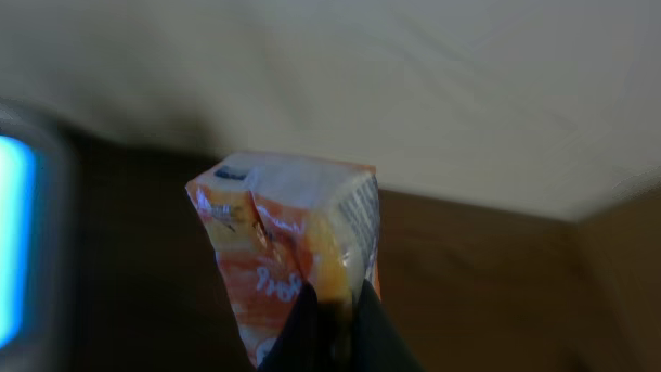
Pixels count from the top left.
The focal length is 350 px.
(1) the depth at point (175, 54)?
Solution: Around 7.0 inches.
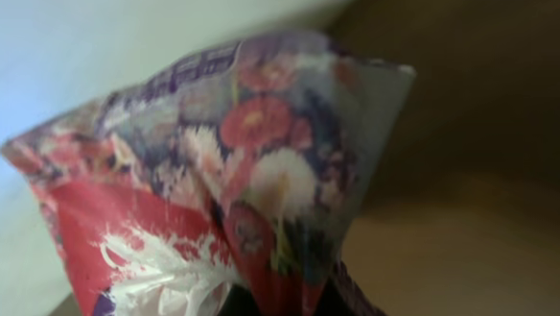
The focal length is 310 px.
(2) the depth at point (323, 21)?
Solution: Around 9.9 inches.
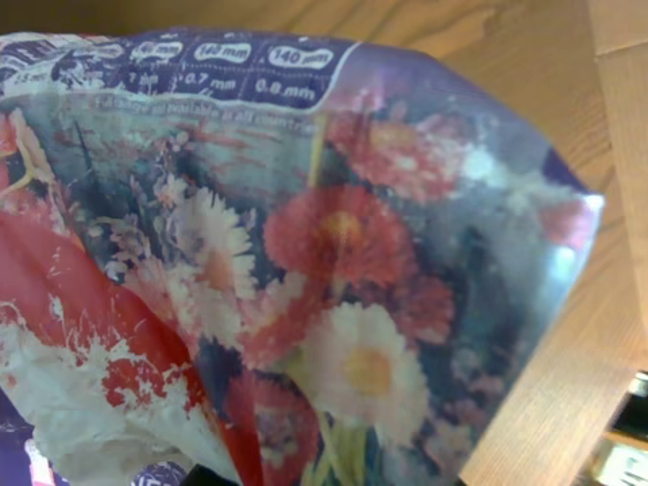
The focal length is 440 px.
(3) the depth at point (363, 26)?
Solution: Around 10.9 inches.
